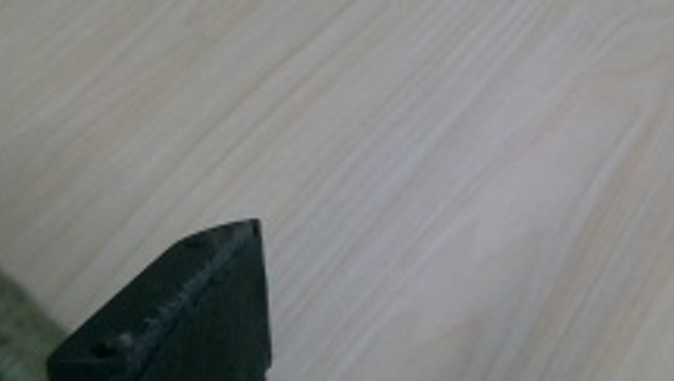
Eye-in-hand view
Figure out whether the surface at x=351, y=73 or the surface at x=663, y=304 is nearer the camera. the surface at x=663, y=304
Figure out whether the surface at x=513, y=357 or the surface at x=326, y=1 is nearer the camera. the surface at x=513, y=357
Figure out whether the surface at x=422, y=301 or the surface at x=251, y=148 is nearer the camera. the surface at x=422, y=301
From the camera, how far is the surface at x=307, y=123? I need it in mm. 285 millimetres
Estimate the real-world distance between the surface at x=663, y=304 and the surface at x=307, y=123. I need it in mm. 156 millimetres
